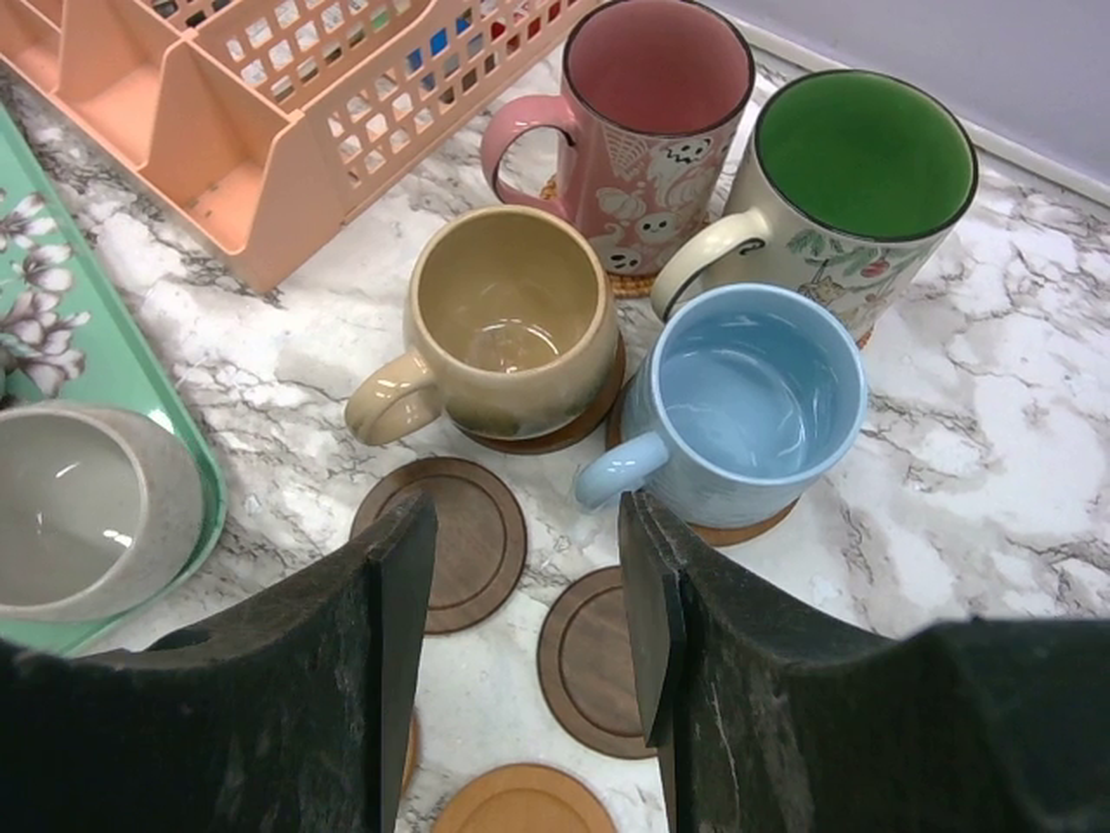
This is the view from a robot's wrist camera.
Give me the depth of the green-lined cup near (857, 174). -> Depth: 13.9 inches.
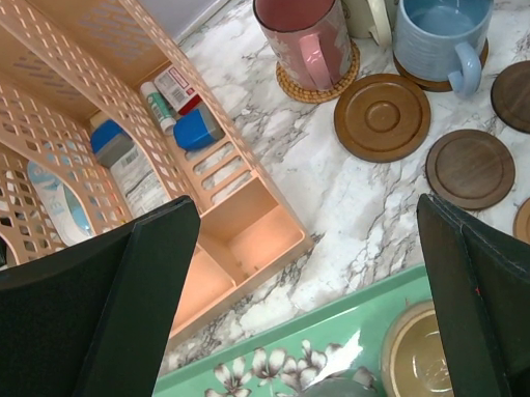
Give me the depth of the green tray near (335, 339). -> Depth: 15.4 inches.
